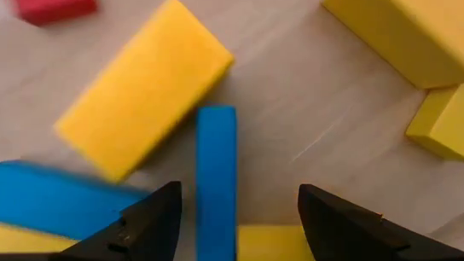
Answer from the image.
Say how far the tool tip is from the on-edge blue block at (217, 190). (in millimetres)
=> 15 mm
